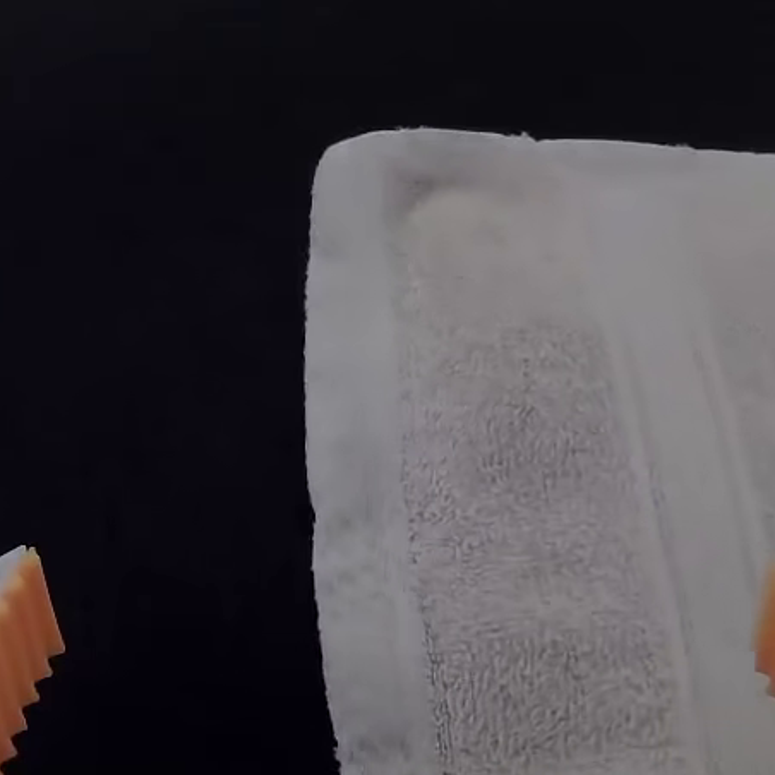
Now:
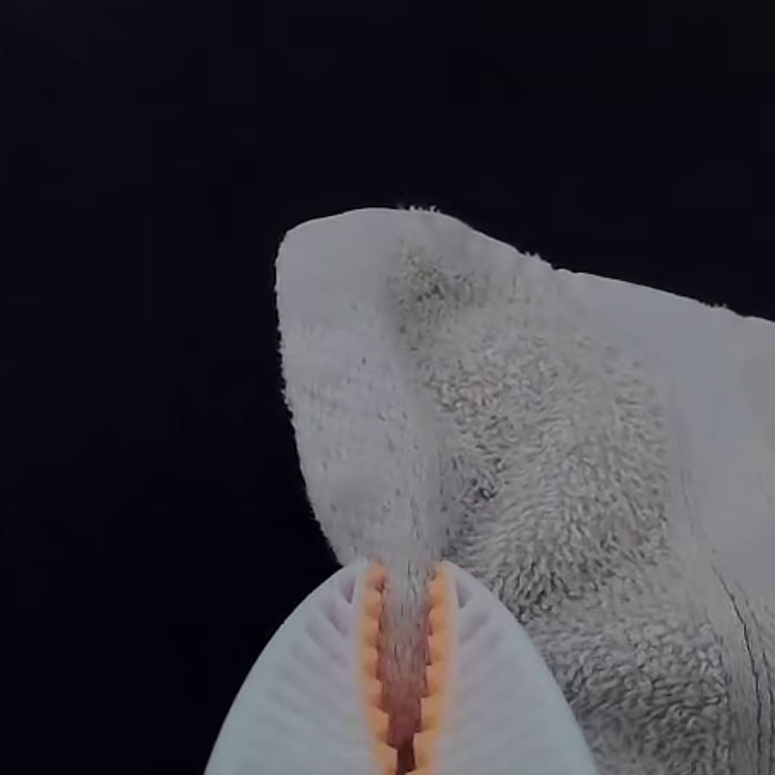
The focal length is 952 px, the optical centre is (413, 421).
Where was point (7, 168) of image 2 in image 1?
[82, 225]
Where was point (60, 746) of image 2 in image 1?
out of view
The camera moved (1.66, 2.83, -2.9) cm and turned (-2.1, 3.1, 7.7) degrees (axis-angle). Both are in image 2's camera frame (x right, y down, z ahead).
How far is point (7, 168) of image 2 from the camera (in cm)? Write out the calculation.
In image 1: (82, 225)
Lens distortion: too large to triangulate
Depth by eye ~ 24.0 cm
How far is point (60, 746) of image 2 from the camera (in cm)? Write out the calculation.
In image 1: out of view, so can't triangulate
Depth by eye ~ 17.3 cm
